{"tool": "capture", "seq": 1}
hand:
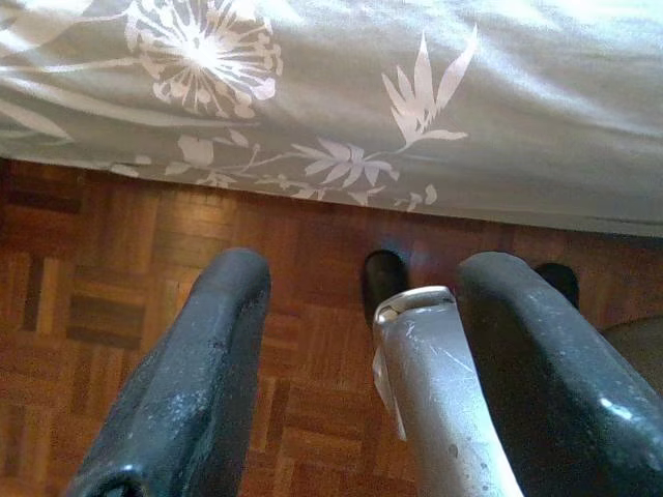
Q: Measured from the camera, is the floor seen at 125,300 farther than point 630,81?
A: Yes
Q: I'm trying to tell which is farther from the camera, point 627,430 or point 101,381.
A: I'd go with point 101,381.
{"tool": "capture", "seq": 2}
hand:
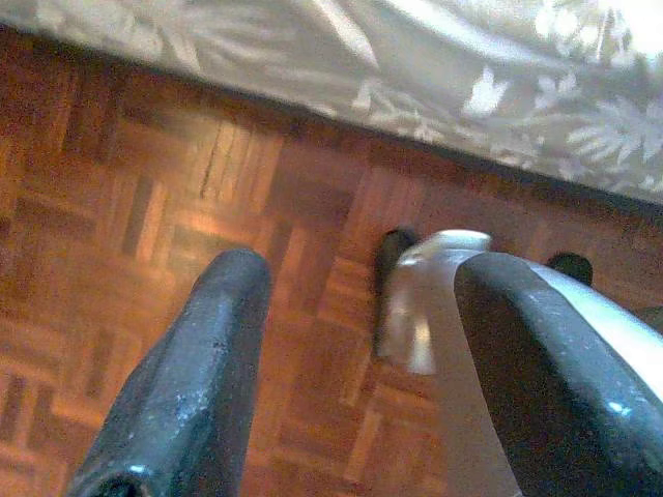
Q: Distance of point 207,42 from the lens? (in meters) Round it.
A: Close to 0.42 m.
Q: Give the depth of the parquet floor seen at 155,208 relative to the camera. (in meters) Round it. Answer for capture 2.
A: The parquet floor seen at 155,208 sits about 0.64 m away.
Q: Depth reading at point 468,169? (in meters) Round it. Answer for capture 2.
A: About 0.63 m from the camera.
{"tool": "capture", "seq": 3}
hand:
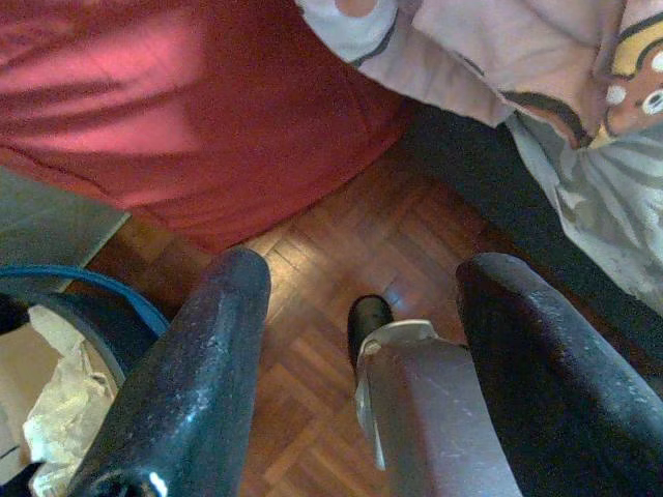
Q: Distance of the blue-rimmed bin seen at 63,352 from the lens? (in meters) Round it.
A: It's about 0.47 m away.
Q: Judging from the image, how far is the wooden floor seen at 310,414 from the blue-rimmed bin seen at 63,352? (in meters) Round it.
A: The distance is about 0.34 m.
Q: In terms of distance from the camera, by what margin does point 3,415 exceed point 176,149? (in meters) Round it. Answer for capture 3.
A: That's about 0.14 m.
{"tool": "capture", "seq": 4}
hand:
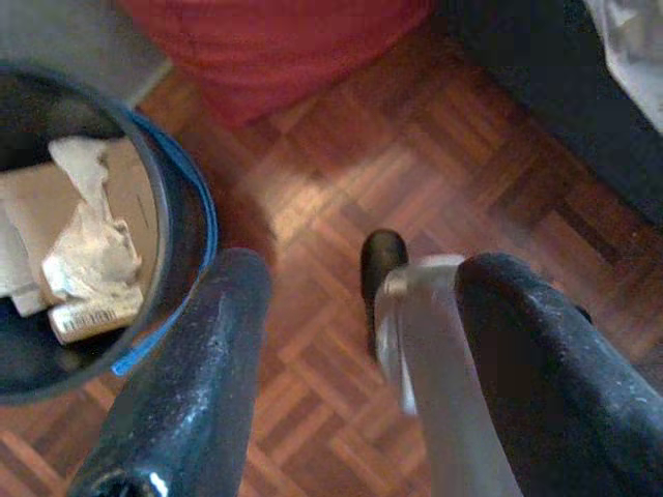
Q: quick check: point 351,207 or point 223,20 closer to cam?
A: Should be point 223,20.
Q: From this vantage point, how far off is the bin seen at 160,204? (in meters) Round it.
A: The camera is 0.37 m from the bin seen at 160,204.
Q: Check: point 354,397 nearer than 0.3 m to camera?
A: No
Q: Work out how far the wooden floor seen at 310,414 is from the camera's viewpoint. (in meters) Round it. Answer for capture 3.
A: I'd estimate 0.63 m.
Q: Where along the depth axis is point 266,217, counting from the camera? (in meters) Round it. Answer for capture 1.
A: I'd say 0.67 m.
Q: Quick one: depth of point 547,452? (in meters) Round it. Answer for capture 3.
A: It's 0.06 m away.
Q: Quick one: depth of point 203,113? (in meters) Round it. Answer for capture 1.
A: 0.26 m.
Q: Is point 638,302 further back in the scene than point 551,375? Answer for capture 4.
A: Yes
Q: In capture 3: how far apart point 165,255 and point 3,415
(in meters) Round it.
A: Approximately 0.28 m.
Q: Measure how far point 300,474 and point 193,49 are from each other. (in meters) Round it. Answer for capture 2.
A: It's about 0.65 m.
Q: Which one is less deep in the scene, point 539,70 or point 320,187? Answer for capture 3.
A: Point 539,70 is the nearer one.
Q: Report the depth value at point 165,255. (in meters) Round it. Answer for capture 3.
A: 0.65 m or so.
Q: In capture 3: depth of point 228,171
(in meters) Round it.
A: 0.41 m or so.
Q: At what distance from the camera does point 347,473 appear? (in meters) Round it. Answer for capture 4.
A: About 0.64 m from the camera.
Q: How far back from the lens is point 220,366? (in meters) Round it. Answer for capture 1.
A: Point 220,366 sits about 0.06 m away.
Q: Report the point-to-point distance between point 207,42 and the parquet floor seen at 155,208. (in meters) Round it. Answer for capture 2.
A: I'd say 0.30 m.
